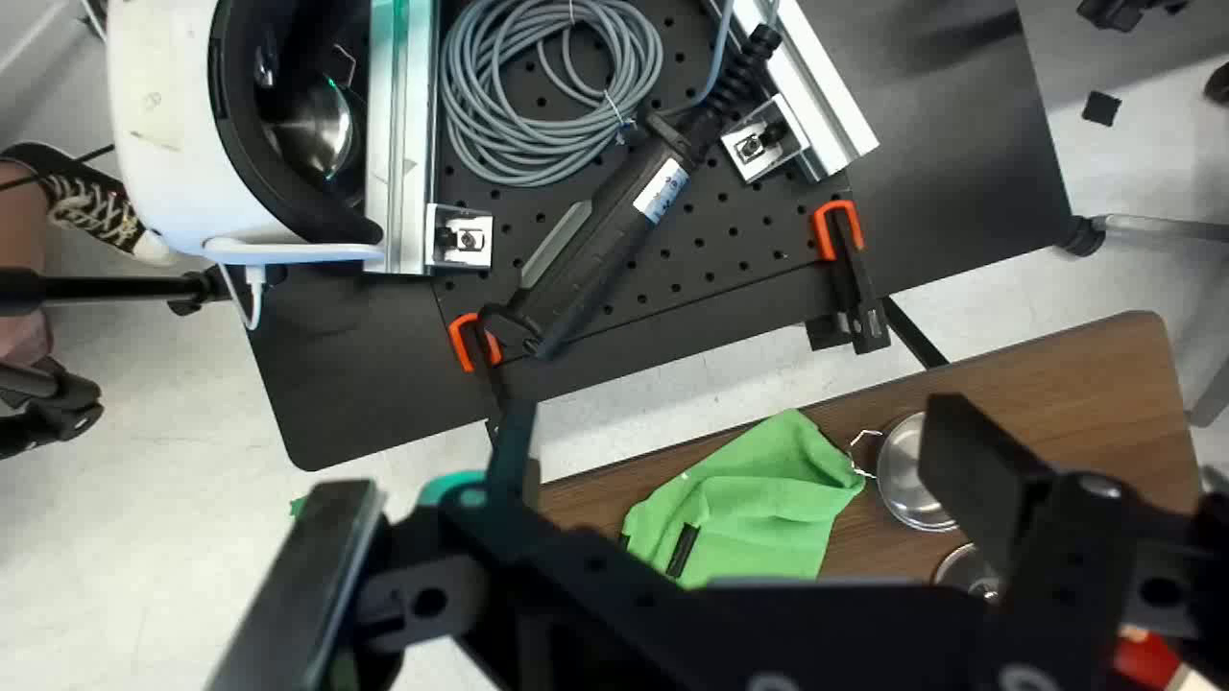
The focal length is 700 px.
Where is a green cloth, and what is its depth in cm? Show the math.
Pixel: (761, 495)
Edges: (684, 565), (849, 461)
Size in pixels = √((849 - 684)² + (565 - 461)²) = 195 px
True size ≈ 16.6 cm
Distance = focal length · true size / size in pixels = 700 · 16.6 / 195 = 59.6 cm
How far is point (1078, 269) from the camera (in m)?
1.37
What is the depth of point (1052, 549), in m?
0.09
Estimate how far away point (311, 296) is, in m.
0.56
